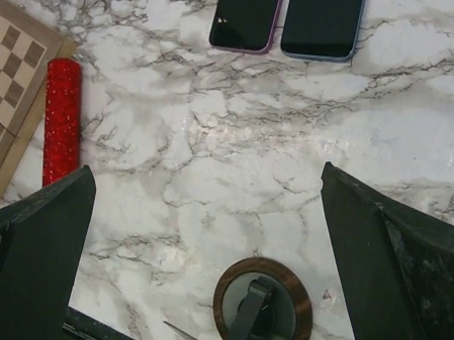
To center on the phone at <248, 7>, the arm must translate right.
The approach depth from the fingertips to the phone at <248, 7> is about 27.4 cm.
